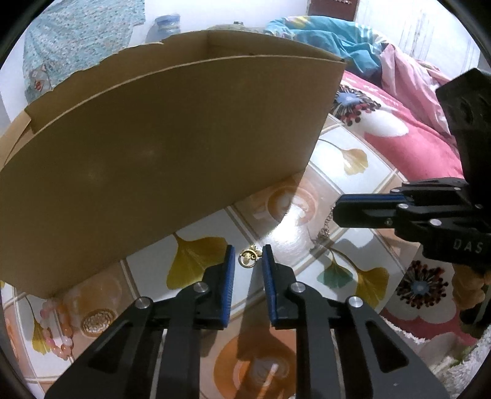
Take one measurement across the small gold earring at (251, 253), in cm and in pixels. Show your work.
True span ≈ 1.7 cm
Edges: (241, 265), (257, 247)
Apparent span = √((257 - 241)² + (265 - 247)²) = 24 px
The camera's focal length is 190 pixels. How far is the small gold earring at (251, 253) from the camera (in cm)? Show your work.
Distance = focal length × true span / apparent span = 190 × 1.7 / 24 = 13.5 cm
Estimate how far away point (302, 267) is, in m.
0.13
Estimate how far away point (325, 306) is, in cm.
6.3
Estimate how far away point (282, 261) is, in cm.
13.0
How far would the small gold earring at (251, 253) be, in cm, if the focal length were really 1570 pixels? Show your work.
Distance = focal length × true span / apparent span = 1570 × 1.7 / 24 = 111.2 cm
